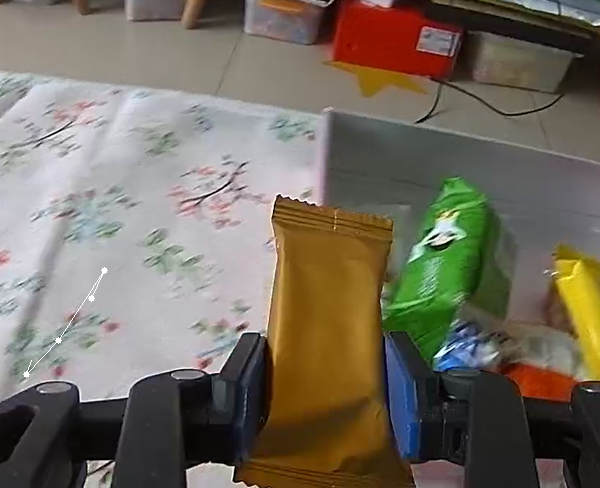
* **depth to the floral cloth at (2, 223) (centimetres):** 30
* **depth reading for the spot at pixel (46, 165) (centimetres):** 33
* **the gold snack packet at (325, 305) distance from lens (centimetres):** 15
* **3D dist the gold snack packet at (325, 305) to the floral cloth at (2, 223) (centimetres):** 23
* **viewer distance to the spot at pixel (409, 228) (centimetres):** 31
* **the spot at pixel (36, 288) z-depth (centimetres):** 28
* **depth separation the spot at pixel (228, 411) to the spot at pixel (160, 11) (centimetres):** 99
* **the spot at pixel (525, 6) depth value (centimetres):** 93
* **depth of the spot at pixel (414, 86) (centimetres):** 106
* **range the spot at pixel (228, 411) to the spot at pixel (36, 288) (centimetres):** 21
